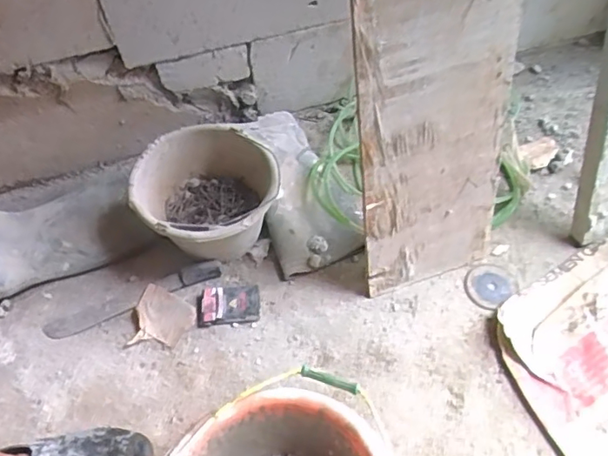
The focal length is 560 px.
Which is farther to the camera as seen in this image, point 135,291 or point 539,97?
point 539,97

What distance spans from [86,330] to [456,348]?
630 mm

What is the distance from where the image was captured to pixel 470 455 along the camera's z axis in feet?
2.681

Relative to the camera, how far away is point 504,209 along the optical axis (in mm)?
1031

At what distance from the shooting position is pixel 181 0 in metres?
0.955

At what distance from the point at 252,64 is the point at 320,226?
35.6cm

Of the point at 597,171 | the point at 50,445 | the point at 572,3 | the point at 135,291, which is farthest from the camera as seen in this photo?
the point at 572,3

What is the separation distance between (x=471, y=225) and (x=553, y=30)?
0.617m

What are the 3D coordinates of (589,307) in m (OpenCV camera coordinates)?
(0.462, 0.129, 0.908)

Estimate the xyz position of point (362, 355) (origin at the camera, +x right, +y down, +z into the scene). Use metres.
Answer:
(0.095, 0.209, 0.918)

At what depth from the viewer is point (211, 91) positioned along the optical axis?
1.134 metres

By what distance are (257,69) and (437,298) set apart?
22.21 inches

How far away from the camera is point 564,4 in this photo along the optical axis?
1.190 m

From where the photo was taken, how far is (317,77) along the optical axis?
1183 mm

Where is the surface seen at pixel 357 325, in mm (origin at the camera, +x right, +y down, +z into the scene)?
(91, 164, 948)

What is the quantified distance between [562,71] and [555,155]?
281mm

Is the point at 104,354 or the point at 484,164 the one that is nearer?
the point at 484,164

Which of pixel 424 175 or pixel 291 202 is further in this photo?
pixel 291 202

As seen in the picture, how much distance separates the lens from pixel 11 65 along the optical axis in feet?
3.151

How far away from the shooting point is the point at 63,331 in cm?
98.0

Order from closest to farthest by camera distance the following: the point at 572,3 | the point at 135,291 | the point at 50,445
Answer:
1. the point at 50,445
2. the point at 135,291
3. the point at 572,3

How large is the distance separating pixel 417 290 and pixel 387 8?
493mm

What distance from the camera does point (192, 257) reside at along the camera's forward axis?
1.015 meters
